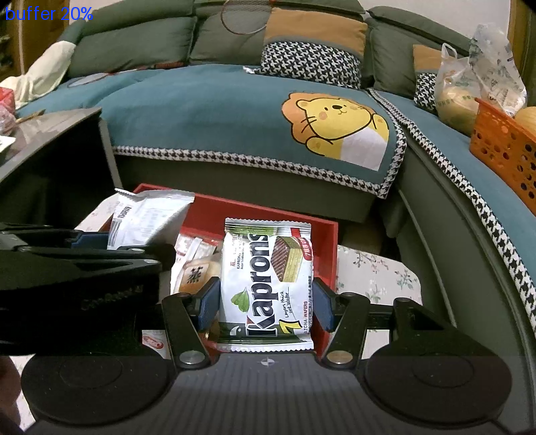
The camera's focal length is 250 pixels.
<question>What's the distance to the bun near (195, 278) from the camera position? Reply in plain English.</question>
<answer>In camera coordinates, the bun near (195, 278) has a depth of 22.7 cm.</answer>
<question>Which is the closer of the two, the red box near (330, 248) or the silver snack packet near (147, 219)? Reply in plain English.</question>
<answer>In the depth comparison of the red box near (330, 248) and the silver snack packet near (147, 219), the closer one is the silver snack packet.</answer>
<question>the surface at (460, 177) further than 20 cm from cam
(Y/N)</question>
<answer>Y</answer>
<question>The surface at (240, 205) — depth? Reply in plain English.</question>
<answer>The camera is separated from the surface at (240, 205) by 31.3 cm.</answer>
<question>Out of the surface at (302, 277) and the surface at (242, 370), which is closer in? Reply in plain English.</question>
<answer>For the surface at (302, 277) versus the surface at (242, 370), closer to the camera is the surface at (242, 370).</answer>
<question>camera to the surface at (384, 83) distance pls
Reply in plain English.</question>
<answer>The depth of the surface at (384, 83) is 76.6 cm.</answer>
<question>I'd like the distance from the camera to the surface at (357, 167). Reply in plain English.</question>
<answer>The z-distance from the camera to the surface at (357, 167) is 49.1 cm.</answer>
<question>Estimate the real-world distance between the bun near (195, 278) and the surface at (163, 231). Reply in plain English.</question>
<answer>In the real scene, the bun near (195, 278) and the surface at (163, 231) are separated by 8.9 cm, point to point.</answer>
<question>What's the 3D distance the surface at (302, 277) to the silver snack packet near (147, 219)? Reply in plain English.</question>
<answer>Measured point to point, the surface at (302, 277) and the silver snack packet near (147, 219) are 10.5 cm apart.</answer>
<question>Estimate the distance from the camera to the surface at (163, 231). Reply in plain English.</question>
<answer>The distance between the camera and the surface at (163, 231) comes out to 15.1 cm.</answer>
